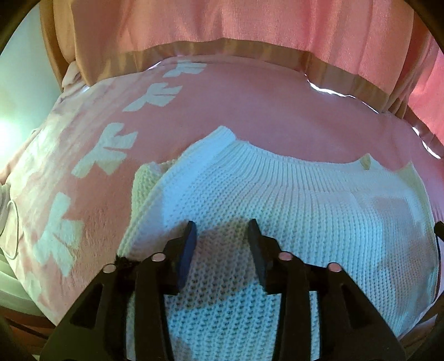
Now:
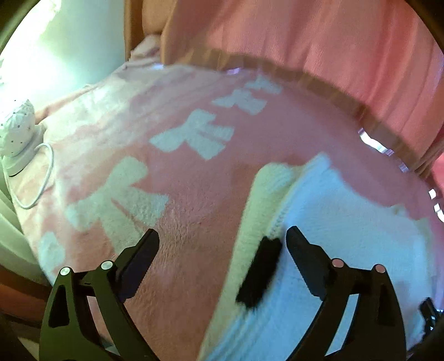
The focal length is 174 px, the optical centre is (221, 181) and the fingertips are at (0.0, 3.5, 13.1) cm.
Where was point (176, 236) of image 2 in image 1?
[92, 255]
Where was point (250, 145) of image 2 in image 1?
[150, 144]
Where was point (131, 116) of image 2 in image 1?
[60, 152]
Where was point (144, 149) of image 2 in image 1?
[67, 182]
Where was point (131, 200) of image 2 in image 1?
[63, 231]
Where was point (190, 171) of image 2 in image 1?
[98, 190]
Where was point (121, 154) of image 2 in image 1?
[54, 193]
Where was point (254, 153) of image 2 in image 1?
[154, 151]
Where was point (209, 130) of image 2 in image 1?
[114, 143]
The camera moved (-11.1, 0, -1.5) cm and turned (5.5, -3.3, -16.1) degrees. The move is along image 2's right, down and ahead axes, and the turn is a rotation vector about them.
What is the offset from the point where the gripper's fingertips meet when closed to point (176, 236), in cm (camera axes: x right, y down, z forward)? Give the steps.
Match in image 1: (92, 255)
Lens distortion: too large to triangulate
Depth by eye ≈ 15.5 cm
Right of the camera ≈ -4.3 cm
Down from the camera ≈ 5.2 cm
Offset = (right, down, depth) − fingertips = (-4.3, 5.2, 15.5) − (0.0, 3.5, 13.1) = (-4.3, 1.7, 2.4) cm
Between the fingers? no
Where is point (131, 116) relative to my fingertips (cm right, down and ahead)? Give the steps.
Match in image 1: (60, 152)
Lens distortion: too large to triangulate
Depth by eye ≈ 25.9 cm
Right of the camera ≈ -15.7 cm
Down from the camera ≈ -11.4 cm
Offset = (right, down, depth) − fingertips = (-15.7, -11.4, 25.9) − (0.0, 3.5, 13.1) = (-15.7, -14.9, 12.8) cm
Between the fingers? no
